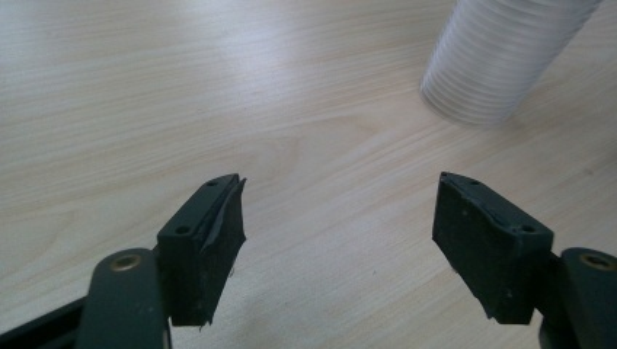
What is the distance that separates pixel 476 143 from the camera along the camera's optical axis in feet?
0.714

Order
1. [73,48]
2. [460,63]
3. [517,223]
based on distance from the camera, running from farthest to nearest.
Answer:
1. [73,48]
2. [460,63]
3. [517,223]

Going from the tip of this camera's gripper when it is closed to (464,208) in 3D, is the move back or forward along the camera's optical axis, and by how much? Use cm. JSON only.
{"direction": "back", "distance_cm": 2.7}

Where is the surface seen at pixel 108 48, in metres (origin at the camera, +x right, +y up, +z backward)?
(-0.151, 0.095, -0.235)

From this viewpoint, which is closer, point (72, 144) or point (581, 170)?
point (72, 144)

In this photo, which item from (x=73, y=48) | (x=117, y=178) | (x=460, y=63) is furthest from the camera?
(x=73, y=48)

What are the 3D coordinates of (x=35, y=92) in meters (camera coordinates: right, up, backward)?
(-0.177, 0.053, -0.203)

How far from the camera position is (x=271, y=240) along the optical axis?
0.527 ft

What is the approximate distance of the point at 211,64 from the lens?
0.777 ft

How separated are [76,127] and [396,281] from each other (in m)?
0.204

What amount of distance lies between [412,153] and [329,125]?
0.057 metres

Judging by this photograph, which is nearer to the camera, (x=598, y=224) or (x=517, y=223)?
(x=517, y=223)

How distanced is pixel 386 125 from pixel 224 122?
0.356ft

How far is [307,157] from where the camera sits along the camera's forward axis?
19.4 centimetres

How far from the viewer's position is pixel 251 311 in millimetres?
140

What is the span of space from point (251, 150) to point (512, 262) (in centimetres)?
15.1

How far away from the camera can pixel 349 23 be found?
0.964 ft

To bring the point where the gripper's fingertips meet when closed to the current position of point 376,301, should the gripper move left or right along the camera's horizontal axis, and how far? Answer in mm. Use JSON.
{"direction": "right", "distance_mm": 22}

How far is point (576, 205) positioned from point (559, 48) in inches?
3.78

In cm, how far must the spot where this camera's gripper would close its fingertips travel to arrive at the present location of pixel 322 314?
6.3

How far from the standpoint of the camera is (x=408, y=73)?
0.257m

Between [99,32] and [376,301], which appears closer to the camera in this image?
[376,301]

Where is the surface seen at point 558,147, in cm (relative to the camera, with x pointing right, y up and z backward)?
(17.8, 1.9, -22.4)

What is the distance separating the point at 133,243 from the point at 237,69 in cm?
14.5

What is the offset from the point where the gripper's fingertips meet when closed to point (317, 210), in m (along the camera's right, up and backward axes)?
(-0.005, -0.012, -0.060)

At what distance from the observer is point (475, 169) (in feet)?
0.666

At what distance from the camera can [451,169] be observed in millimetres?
201
